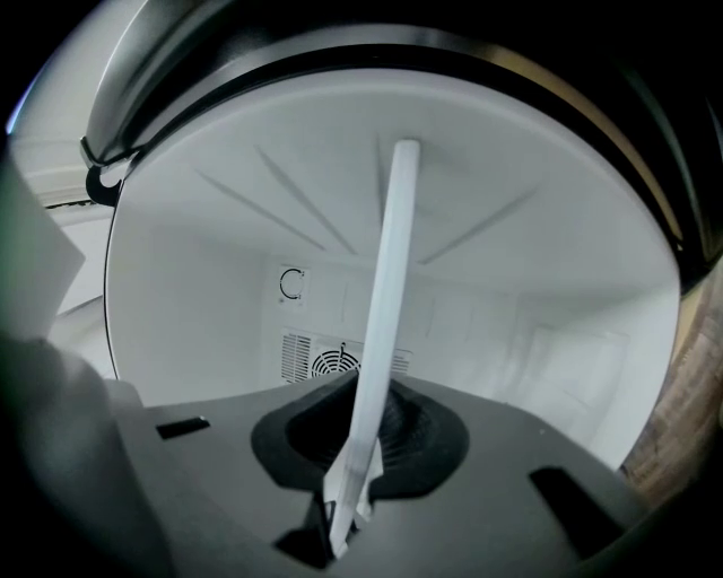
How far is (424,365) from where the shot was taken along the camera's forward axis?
226 millimetres

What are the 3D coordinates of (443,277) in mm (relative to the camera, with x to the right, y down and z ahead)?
(102, -16, 209)

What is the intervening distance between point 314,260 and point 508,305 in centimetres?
30.1

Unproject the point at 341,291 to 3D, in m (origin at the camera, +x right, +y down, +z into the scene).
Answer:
(-0.033, 0.003, 0.236)

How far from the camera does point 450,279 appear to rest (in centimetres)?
21.2

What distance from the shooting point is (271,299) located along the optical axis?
0.25 metres

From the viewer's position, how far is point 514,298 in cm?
21.1

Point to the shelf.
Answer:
[386, 282]

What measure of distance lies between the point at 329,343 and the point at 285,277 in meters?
0.12

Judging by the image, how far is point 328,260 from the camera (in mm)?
236

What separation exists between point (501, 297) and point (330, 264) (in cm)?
25.9

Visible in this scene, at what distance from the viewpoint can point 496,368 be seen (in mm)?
211

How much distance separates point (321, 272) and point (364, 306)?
79 millimetres

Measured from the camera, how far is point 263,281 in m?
0.25

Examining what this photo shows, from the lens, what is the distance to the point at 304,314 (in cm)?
24.2
